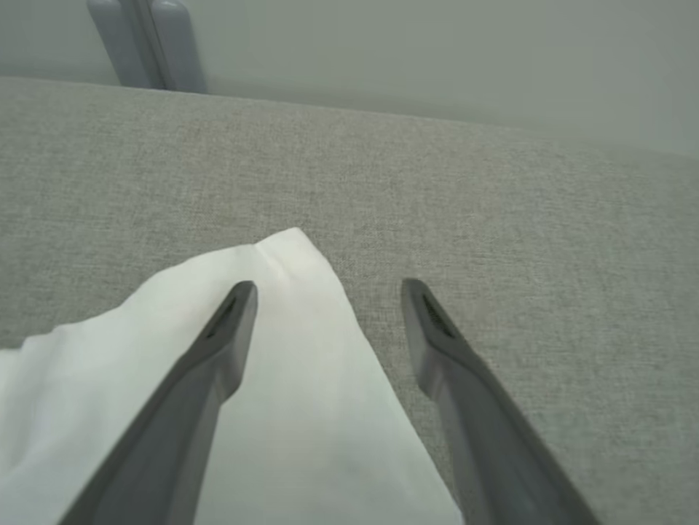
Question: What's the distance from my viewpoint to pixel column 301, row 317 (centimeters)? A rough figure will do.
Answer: Approximately 14 centimeters

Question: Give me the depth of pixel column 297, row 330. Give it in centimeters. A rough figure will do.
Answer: Approximately 14 centimeters

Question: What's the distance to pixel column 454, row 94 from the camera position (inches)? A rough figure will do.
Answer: Approximately 17 inches

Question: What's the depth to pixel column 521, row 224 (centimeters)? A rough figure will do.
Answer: Approximately 19 centimeters

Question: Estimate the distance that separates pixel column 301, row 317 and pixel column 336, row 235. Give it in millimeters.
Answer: Approximately 44 millimeters

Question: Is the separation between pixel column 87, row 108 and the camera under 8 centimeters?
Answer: No

